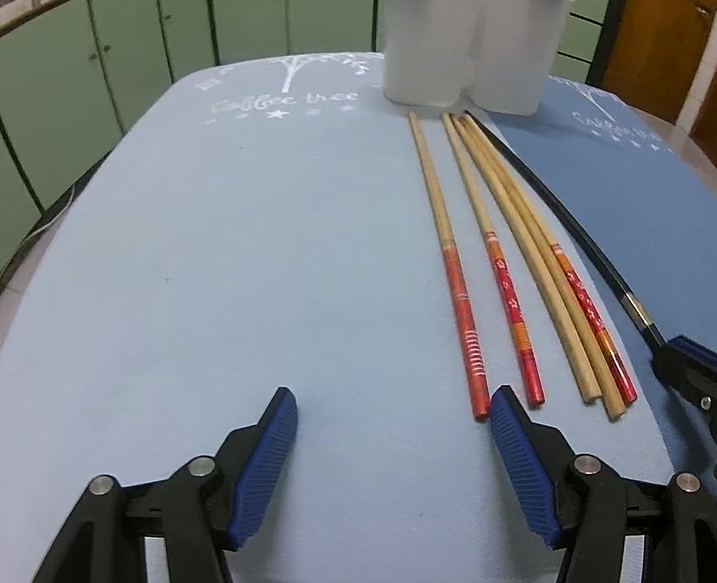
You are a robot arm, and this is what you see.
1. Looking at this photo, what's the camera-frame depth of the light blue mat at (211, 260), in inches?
Approximately 6.7 in.
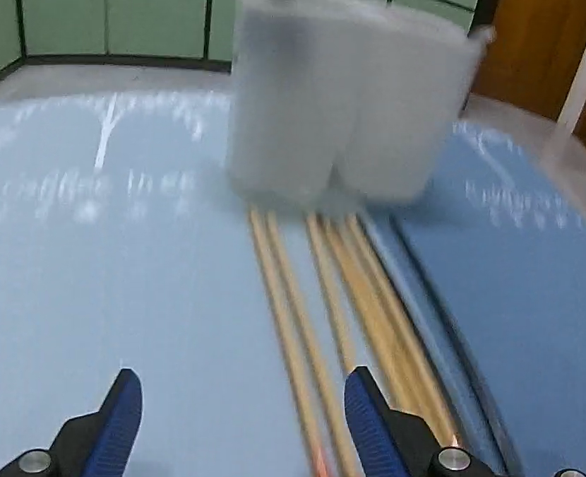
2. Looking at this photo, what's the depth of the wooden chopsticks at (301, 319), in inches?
Approximately 7.9 in.
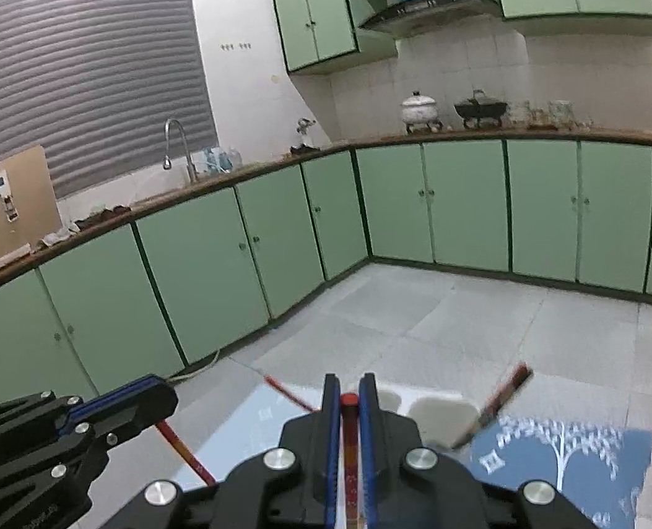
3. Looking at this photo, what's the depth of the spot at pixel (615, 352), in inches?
Approximately 44.6 in.
